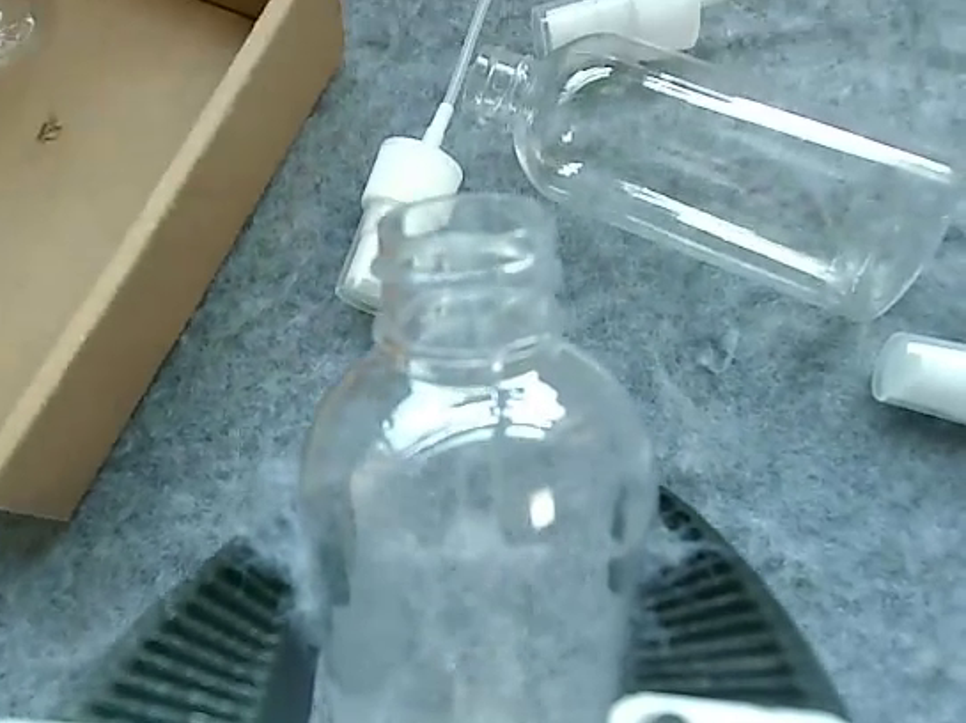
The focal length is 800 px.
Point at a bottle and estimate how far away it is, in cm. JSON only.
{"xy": [637, 137], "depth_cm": 22.0}
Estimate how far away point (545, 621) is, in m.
0.10
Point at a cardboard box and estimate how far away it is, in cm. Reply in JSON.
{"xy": [2, 337], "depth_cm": 22.0}
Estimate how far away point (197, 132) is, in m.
0.18
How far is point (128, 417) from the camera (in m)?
0.20
